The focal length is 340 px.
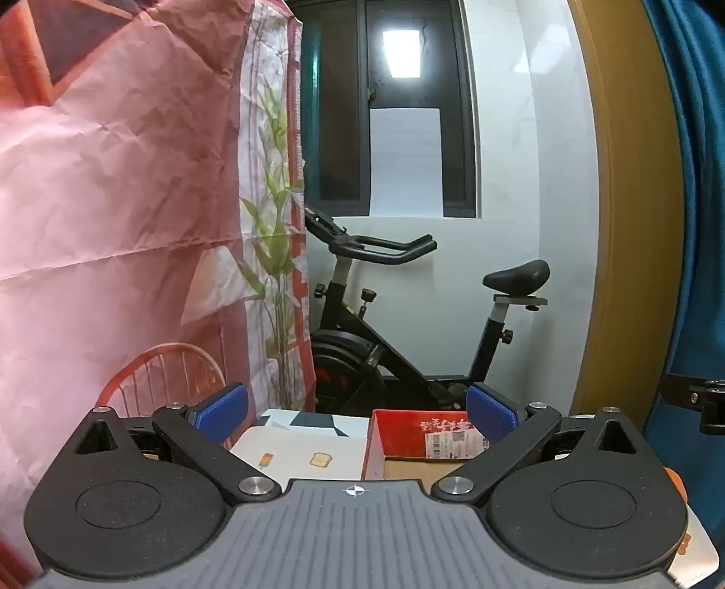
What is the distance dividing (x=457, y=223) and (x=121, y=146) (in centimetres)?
123.6

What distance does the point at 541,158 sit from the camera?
114.1 centimetres

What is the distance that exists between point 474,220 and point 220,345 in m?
1.099

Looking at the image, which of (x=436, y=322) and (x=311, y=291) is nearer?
(x=311, y=291)

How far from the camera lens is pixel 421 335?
1.435 meters

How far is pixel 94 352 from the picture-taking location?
0.312 meters

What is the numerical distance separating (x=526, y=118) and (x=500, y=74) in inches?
8.88

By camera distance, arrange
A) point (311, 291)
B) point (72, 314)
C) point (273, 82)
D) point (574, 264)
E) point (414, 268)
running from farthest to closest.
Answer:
1. point (414, 268)
2. point (311, 291)
3. point (574, 264)
4. point (273, 82)
5. point (72, 314)

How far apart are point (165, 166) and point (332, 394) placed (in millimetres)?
1017

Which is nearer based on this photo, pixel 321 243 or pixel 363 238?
pixel 363 238

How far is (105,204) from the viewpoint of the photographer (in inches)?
12.45

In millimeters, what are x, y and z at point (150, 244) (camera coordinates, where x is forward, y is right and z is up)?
(408, -291, 85)

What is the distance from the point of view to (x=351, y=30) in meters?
1.307

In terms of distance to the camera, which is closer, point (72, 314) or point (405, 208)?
point (72, 314)

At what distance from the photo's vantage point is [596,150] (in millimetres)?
685

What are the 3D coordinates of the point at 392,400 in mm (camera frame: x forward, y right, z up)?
(1258, 136, -364)

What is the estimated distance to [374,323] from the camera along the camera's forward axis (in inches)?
57.61

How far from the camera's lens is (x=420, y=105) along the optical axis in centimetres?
135.1

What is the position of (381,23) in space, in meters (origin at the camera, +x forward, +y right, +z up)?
(1.261, 0.125, 1.413)

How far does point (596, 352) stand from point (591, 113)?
0.682 m

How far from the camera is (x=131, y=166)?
0.348 m

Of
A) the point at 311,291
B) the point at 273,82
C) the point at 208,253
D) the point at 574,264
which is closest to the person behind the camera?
the point at 208,253

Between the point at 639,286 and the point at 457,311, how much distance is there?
2.590 ft
